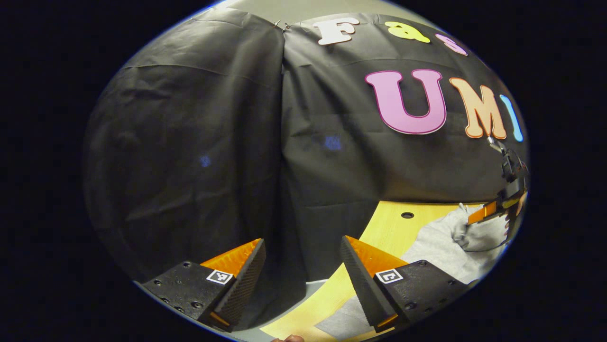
### Can you tell how far the surface at [192, 185] is from the camera in cm?
28.0 cm

### Please tell me the depth of the surface at [347, 194] as seen from the camera. Report lengths in cm.
64.1 cm

### How far would I have to move to get from the surface at [268, 215] to the surface at [207, 94] in a straight line in cm?
48.4 cm

